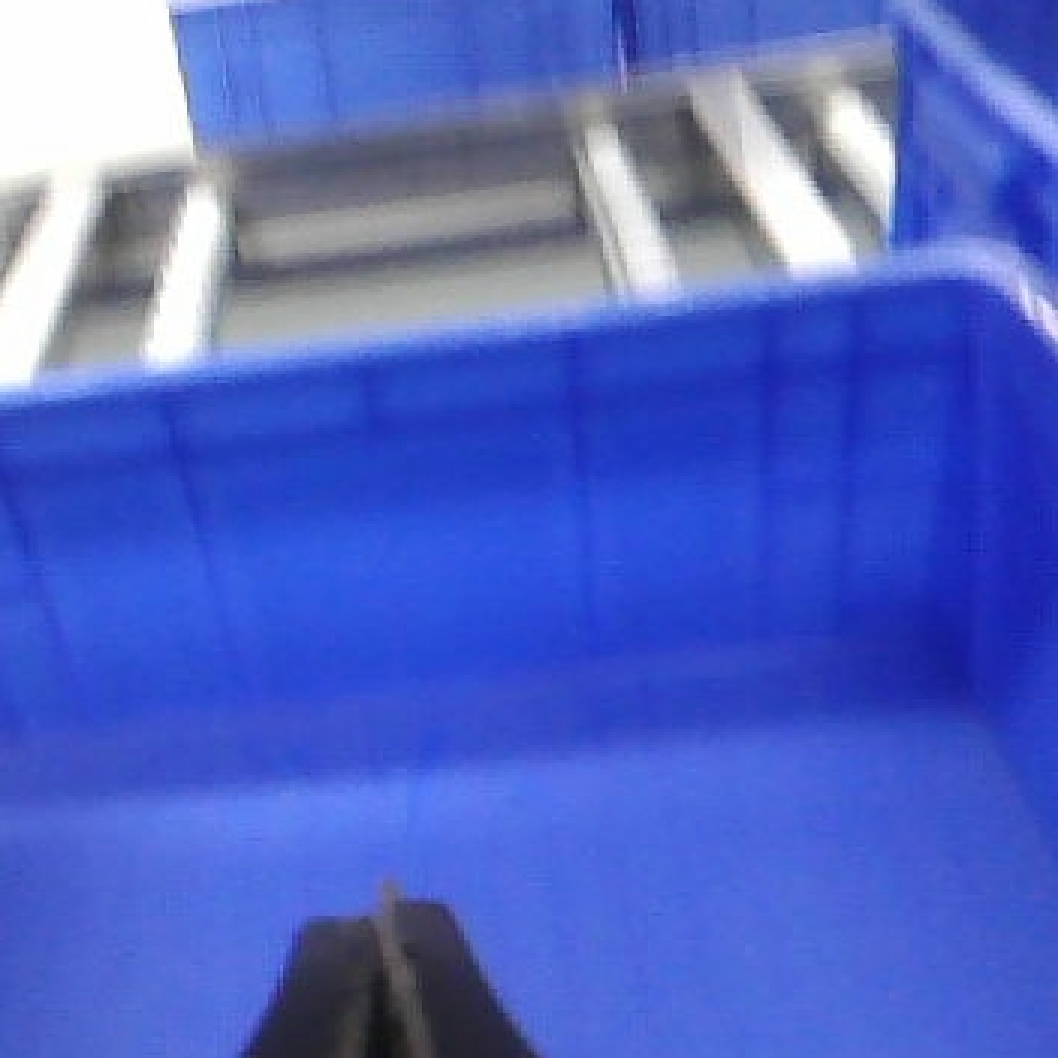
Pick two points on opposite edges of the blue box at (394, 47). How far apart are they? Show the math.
Actual size ≈ 41.6 cm
Opposite edges: (183, 79), (610, 15)
Apparent size = √((610 - 183)² + (79 - 15)²) = 432 px
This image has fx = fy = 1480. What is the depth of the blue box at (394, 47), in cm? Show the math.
Depth = focal length · actual size / apparent size = 1480 · 41.6 / 432 = 142.5 cm
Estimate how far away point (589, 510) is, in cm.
53.5
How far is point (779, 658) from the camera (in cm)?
57.2
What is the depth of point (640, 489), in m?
0.53
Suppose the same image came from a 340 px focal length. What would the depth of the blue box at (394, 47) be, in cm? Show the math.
Depth = focal length · actual size / apparent size = 340 · 41.6 / 432 = 32.7 cm
